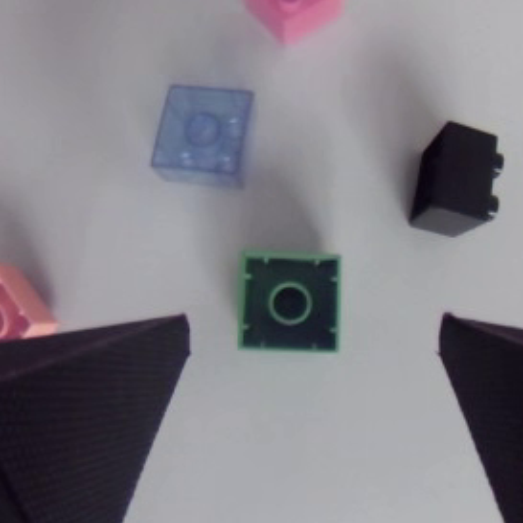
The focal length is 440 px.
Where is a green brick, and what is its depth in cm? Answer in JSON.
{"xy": [288, 280], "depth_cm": 13.7}
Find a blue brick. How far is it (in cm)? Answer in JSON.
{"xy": [207, 113], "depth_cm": 14.6}
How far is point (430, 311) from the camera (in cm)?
15.7
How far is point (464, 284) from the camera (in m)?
0.160
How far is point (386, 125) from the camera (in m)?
0.172
